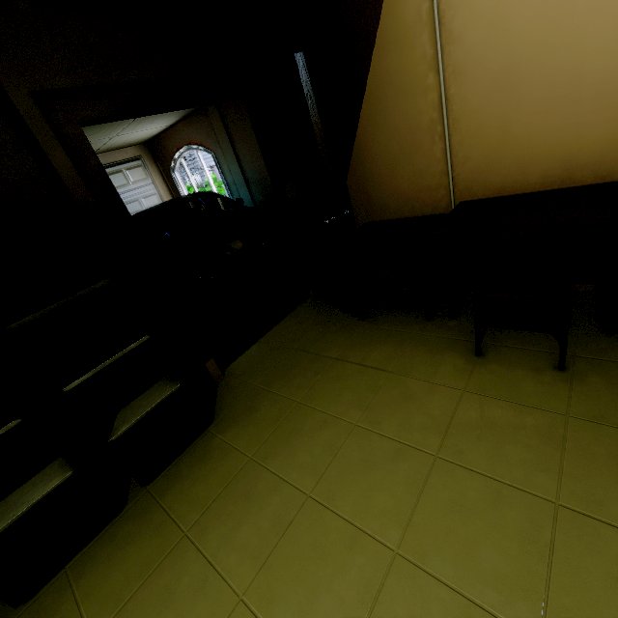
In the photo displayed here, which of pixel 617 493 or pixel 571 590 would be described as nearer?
pixel 571 590

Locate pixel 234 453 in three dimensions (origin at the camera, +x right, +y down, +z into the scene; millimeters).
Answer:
(-498, 960, 2055)

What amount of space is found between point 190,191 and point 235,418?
15.7 m

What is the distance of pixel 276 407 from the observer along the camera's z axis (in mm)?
2301

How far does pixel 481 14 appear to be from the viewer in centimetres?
192

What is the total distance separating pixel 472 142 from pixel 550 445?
2.07 m

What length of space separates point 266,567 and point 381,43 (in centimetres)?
337

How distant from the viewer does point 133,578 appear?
5.12 ft

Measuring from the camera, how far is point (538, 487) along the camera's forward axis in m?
1.37

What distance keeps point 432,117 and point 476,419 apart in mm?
2183

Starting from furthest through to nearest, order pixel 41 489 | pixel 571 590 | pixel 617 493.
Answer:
1. pixel 41 489
2. pixel 617 493
3. pixel 571 590

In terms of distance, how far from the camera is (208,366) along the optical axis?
106 inches

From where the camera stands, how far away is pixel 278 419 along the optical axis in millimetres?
2193

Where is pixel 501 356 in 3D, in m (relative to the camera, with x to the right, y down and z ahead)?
(1.29, 0.32, 2.07)

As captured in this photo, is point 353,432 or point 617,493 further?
point 353,432

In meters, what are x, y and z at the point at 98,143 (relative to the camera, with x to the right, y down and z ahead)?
(-4.10, -3.23, 6.04)

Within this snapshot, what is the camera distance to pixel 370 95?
254cm

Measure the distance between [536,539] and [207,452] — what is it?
1.85m

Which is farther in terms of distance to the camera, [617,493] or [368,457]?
[368,457]

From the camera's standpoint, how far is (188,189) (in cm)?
1551

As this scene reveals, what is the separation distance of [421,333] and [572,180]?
4.73 ft

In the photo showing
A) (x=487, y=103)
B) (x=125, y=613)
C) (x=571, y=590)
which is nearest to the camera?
(x=571, y=590)

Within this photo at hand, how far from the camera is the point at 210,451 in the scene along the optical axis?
2133mm
